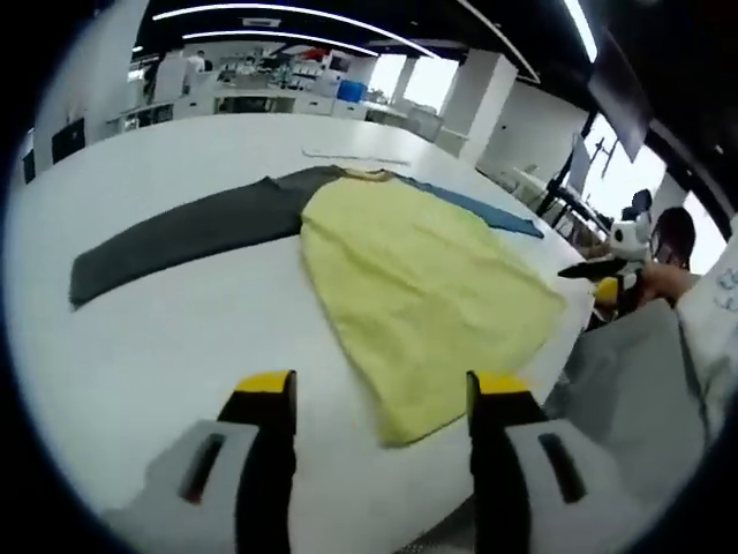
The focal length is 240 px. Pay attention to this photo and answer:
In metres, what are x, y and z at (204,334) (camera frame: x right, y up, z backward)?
(-0.135, -0.050, -0.148)

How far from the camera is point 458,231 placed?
38.4cm

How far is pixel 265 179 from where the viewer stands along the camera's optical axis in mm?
332

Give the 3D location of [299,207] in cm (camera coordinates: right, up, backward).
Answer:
(-10.6, 8.4, -30.3)

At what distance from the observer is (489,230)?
423mm

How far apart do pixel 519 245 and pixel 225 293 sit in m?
0.512

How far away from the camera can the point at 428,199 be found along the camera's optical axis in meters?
0.447

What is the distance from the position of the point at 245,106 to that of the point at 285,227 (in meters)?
3.263

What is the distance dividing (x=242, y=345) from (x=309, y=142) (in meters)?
0.564

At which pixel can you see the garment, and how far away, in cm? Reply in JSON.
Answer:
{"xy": [415, 277], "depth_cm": 26.2}

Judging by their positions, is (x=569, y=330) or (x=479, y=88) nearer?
(x=569, y=330)

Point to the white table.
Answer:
(173,335)

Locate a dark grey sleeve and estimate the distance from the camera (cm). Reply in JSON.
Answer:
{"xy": [185, 237], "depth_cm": 20.7}

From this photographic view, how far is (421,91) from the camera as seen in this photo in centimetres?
470.3

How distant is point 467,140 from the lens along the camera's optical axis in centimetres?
348.6

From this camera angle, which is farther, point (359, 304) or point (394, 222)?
point (394, 222)

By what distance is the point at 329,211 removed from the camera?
1.017 feet

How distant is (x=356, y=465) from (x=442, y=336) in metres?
0.137

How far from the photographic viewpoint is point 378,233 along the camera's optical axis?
0.304m

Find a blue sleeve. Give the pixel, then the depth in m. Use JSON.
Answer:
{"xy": [484, 210], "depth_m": 0.529}
